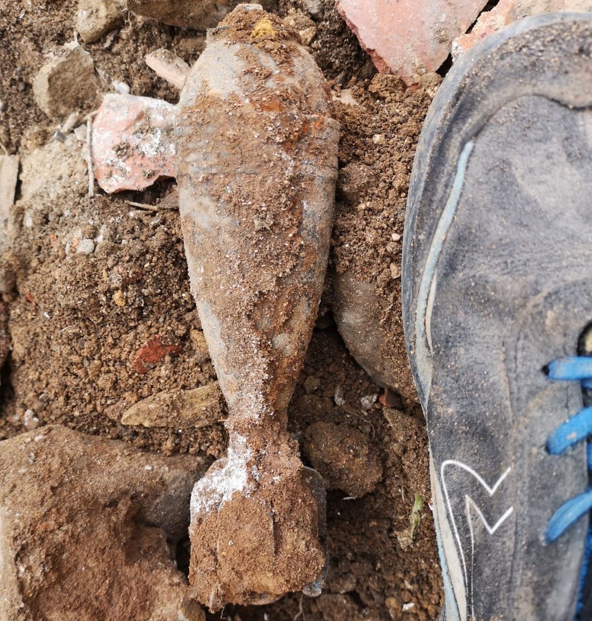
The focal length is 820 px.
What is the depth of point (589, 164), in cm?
21.2
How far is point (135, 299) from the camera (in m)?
0.257
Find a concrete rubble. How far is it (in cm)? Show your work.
Pixel: (66, 83)
Opposite edges: (49, 117), (83, 50)
Size in pixels = √((83 − 49)² + (117 − 50)²) = 75 px
Physical size ≈ 2.5 cm
Depth = focal length × physical size ÷ size in pixels = 820 × 2.5 ÷ 75 = 27.3 cm
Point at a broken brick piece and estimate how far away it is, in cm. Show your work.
Pixel: (133, 142)
Opposite edges: (119, 191), (142, 97)
Size in pixels = √((142 − 119)² + (191 − 97)²) = 97 px
Physical size ≈ 3.1 cm
Depth = focal length × physical size ÷ size in pixels = 820 × 3.1 ÷ 97 = 26.2 cm
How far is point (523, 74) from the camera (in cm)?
21.3
